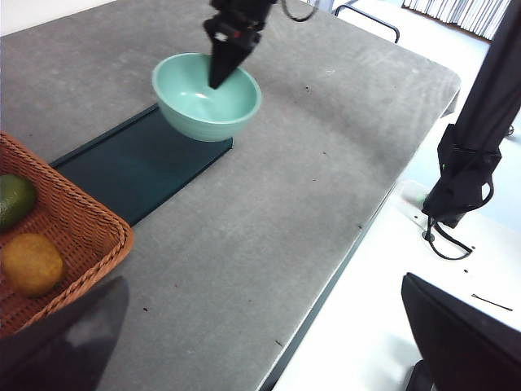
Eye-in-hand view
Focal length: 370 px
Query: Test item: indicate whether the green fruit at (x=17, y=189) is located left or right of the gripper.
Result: left
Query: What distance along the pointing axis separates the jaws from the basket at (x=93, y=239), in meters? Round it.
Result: 0.30 m
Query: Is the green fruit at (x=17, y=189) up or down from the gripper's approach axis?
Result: down
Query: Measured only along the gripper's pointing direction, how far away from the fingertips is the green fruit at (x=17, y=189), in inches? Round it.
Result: 12 in
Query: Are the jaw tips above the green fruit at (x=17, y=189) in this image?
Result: no
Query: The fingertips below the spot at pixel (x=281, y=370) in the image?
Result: no
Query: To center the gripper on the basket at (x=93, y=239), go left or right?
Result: left
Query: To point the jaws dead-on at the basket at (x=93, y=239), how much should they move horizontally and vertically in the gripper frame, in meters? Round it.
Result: left by 0.21 m and down by 0.13 m
